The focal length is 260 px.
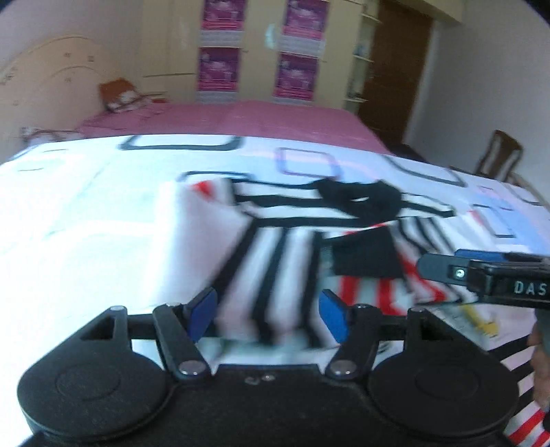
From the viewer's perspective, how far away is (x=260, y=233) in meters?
0.253

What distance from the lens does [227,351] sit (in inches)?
5.90

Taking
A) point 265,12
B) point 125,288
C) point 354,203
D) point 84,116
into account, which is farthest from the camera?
point 265,12

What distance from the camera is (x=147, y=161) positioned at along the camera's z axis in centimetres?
36.1

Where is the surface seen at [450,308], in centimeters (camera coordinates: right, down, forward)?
(18.5, 8.3, 19.8)

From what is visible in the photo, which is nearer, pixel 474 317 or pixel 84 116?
pixel 474 317

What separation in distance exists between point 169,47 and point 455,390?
8.367ft

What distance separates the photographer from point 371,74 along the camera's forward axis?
7.622 ft

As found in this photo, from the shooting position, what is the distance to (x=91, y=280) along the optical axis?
0.595ft

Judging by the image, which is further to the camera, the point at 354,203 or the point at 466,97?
the point at 466,97

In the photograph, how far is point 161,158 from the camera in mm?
373

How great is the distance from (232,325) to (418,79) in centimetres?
347.0

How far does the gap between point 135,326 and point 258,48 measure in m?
2.420

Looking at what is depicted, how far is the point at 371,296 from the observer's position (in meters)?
0.194

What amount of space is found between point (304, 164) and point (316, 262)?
232mm

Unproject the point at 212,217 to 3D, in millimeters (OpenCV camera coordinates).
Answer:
(-56, -10, 248)

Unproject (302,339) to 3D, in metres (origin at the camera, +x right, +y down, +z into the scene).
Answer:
(0.024, 0.079, 0.165)

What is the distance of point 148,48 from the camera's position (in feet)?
5.469

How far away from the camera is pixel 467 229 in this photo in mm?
312

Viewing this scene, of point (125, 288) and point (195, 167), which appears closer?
point (125, 288)

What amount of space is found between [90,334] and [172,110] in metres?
1.816

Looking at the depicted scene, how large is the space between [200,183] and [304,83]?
2.280 metres

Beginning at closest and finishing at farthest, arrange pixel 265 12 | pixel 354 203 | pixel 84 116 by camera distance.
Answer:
pixel 354 203
pixel 84 116
pixel 265 12
